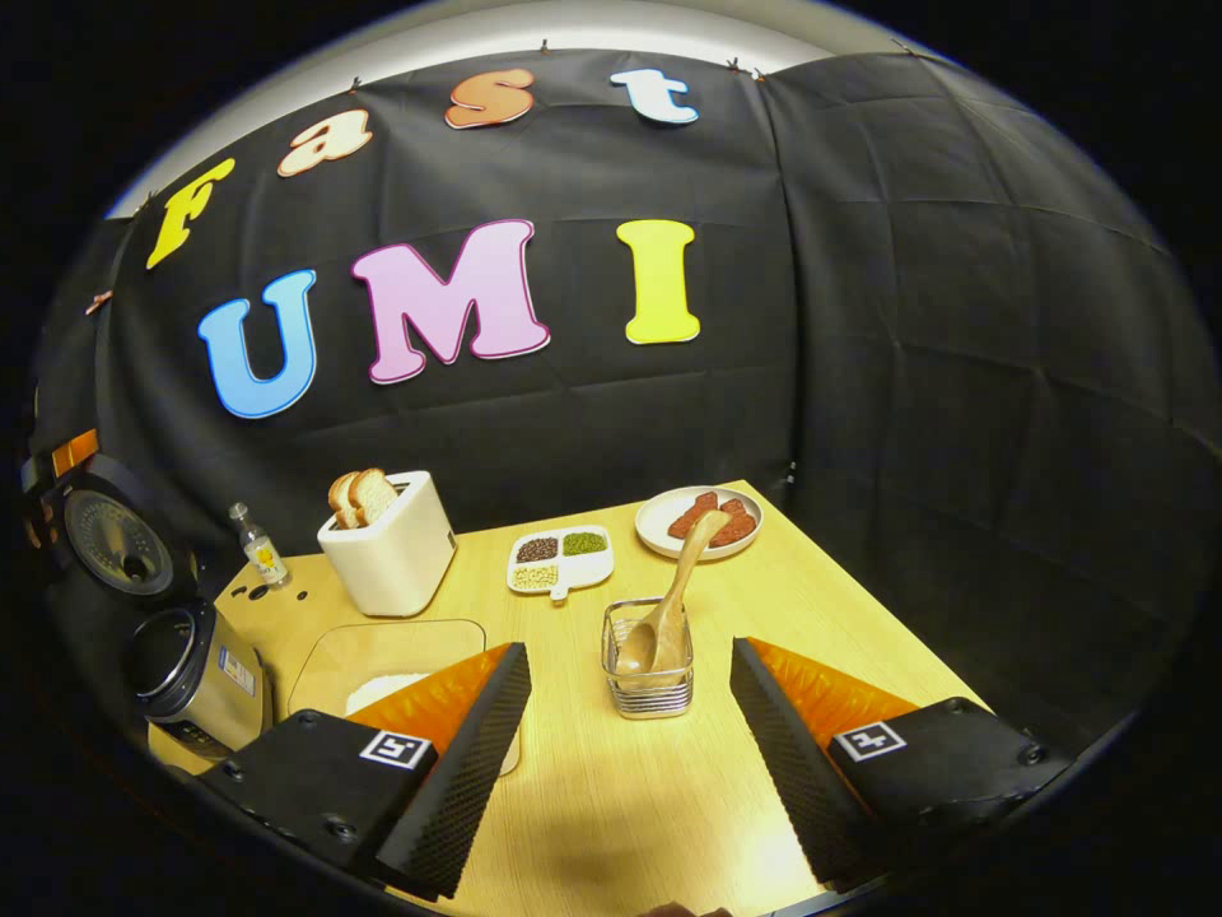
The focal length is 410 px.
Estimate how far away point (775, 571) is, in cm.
50.4
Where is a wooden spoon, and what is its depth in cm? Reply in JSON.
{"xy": [670, 600], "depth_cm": 32.8}
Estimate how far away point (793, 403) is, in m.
0.938
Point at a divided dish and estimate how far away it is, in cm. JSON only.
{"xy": [563, 559], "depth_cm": 58.1}
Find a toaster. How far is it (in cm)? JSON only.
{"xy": [390, 555], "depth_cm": 45.1}
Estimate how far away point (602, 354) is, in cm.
76.7
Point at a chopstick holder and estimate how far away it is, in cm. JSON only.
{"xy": [648, 664], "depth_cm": 32.3}
